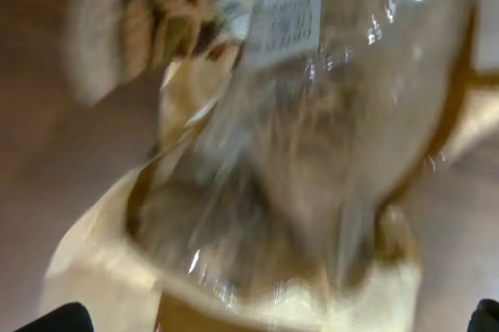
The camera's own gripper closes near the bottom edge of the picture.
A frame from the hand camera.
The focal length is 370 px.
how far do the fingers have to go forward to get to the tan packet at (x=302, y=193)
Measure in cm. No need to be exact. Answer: ~5 cm
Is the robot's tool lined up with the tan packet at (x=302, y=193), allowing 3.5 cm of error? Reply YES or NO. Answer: YES
